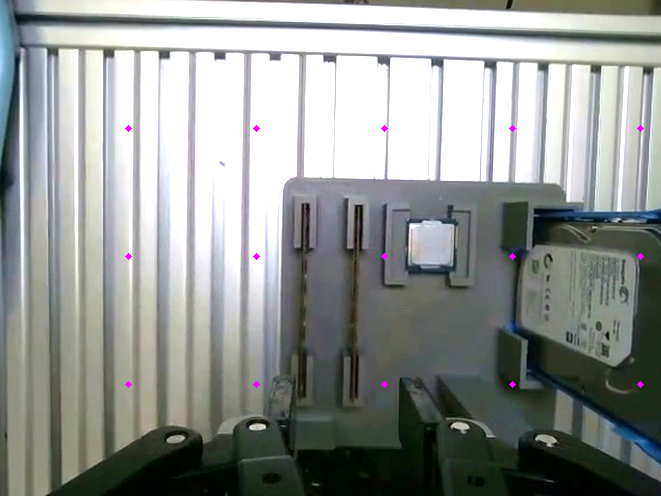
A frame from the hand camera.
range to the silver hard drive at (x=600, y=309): 25.7 centimetres
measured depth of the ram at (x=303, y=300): 34.2 centimetres
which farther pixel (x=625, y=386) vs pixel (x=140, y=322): Pixel (x=140, y=322)
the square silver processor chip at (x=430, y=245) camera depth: 33.4 centimetres
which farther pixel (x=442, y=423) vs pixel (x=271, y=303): Pixel (x=271, y=303)
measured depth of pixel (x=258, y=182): 34.3 centimetres
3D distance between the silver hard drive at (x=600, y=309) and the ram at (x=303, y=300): 18.5 centimetres
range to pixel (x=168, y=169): 33.9 centimetres
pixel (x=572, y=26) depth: 34.7 centimetres
